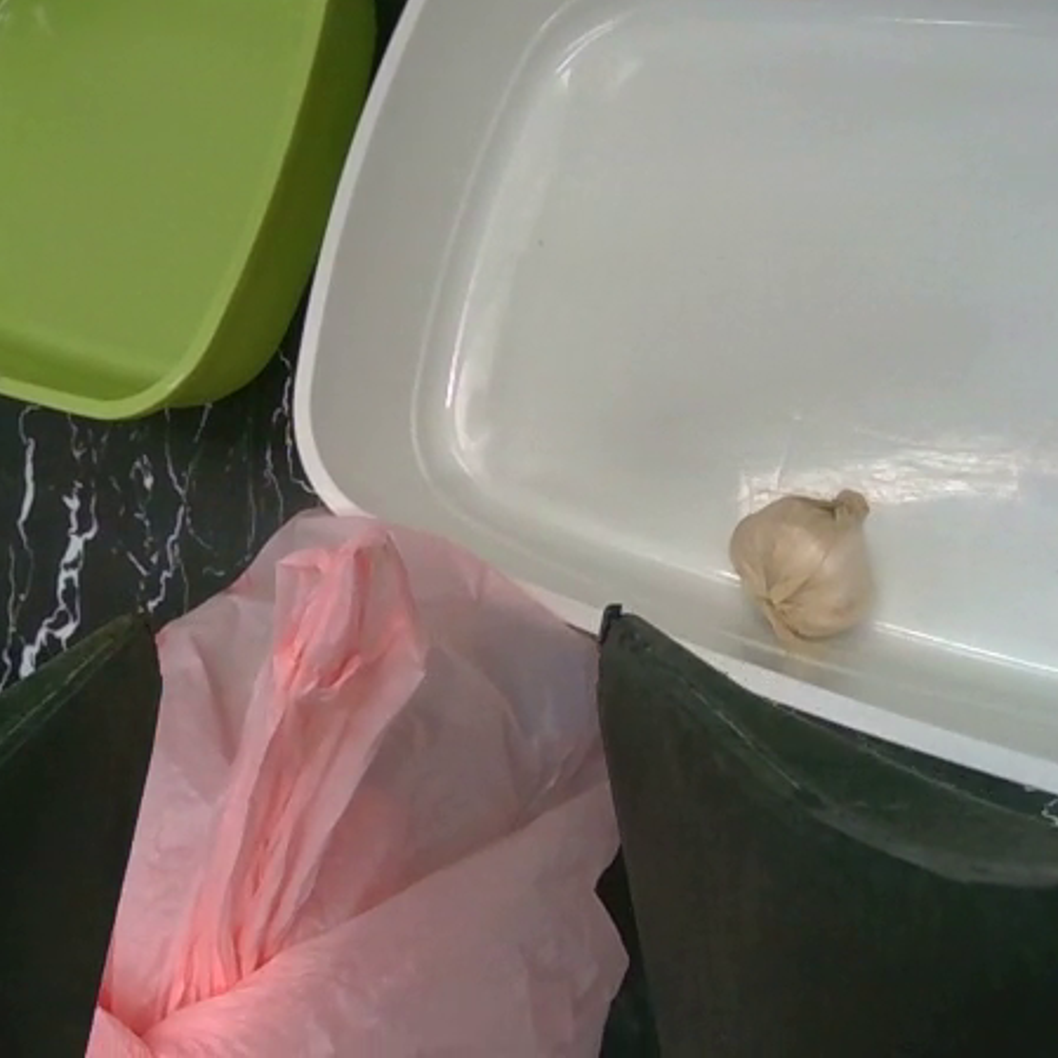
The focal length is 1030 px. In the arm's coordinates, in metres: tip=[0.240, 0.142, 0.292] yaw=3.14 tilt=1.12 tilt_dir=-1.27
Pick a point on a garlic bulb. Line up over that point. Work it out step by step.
Garlic bulb: at (799, 540)
Spot straight below the gripper: (755, 654)
Error right in the image ≈ 0.025 m
Error up in the image ≈ 0.037 m
Image right, in the arm's axes = (cos(yaw), sin(yaw)) = (cos(3.14), sin(3.14)) = (-1.000, 0.002)
Image up, in the arm's axes = (-sin(yaw), cos(yaw)) = (-0.002, -1.000)
Move = error right · image right + error up · image up = 0.025 · (-1.000, 0.002) + 0.037 · (-0.002, -1.000) = (-0.025, -0.037) m
Goal = tip + move = (0.240, 0.142) + (-0.025, -0.037) = (0.215, 0.105) m
Length of the move = √((-0.025)² + (-0.037)²) = 0.045 m
Lined up before moving (within 0.02 m)? 0.045 ≥ 0.02, so no
